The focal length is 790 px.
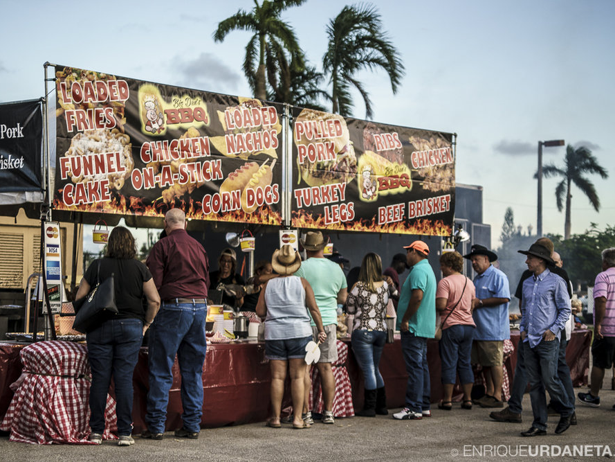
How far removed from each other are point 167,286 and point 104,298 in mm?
678

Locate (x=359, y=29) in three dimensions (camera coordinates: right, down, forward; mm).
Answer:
(1469, -5696, 22402)

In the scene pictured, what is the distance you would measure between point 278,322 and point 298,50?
49.4 feet

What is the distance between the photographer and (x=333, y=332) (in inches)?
305

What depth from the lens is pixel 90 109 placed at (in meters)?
8.53

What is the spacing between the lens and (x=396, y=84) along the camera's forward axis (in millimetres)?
21466

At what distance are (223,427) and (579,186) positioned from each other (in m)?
51.0

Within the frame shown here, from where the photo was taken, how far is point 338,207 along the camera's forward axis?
10.8 metres

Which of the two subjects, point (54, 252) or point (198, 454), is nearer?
point (198, 454)

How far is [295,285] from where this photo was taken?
24.2ft

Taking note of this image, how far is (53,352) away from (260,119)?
4.41 metres

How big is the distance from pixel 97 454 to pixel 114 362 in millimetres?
767

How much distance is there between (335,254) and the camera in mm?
12026

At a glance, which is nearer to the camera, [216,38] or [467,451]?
[467,451]

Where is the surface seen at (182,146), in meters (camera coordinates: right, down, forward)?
(-1.45, -0.99, 9.28)

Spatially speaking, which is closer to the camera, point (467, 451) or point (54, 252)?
point (467, 451)

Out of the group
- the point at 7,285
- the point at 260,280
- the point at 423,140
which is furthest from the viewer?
the point at 7,285

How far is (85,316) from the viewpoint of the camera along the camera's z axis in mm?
6278

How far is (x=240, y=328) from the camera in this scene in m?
8.53

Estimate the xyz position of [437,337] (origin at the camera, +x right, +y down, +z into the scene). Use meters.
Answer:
(1.46, 1.20, 8.90)

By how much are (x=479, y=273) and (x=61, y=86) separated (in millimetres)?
5014

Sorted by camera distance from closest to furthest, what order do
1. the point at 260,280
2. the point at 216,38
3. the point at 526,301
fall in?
the point at 526,301 < the point at 260,280 < the point at 216,38

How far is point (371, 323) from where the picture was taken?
8100mm
